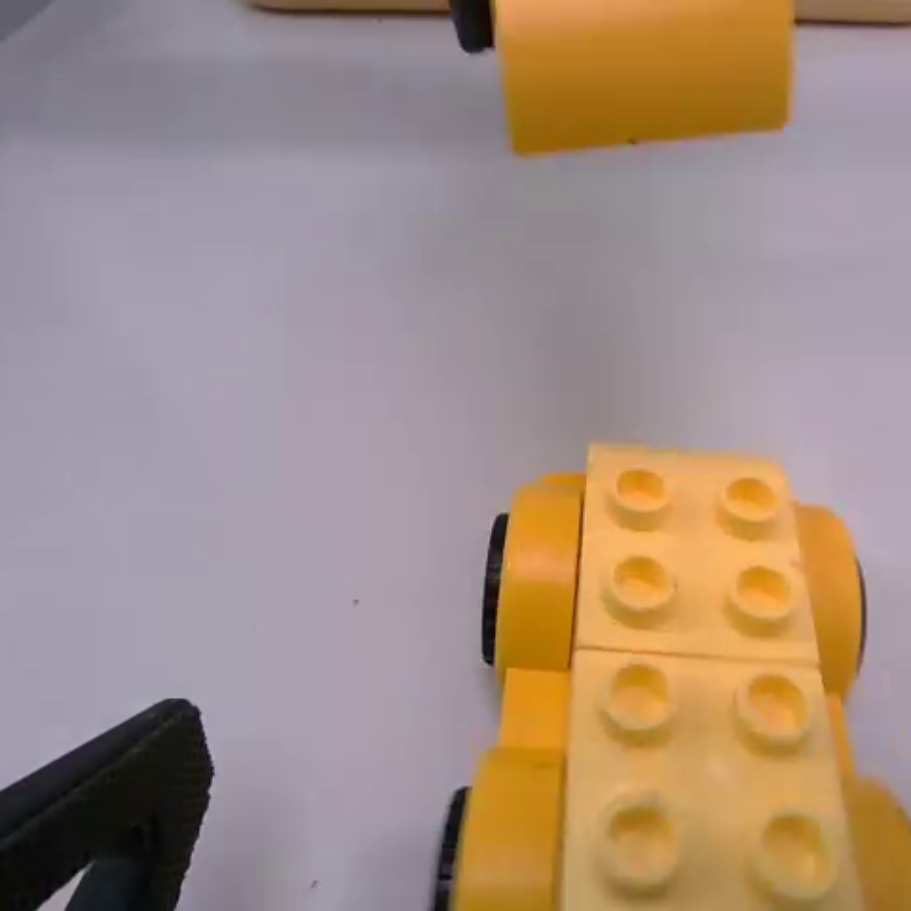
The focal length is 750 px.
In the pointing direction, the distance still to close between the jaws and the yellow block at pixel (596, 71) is 22 mm.
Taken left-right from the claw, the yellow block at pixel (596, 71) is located 3 mm right.
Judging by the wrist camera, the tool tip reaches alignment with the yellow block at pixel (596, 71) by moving up.
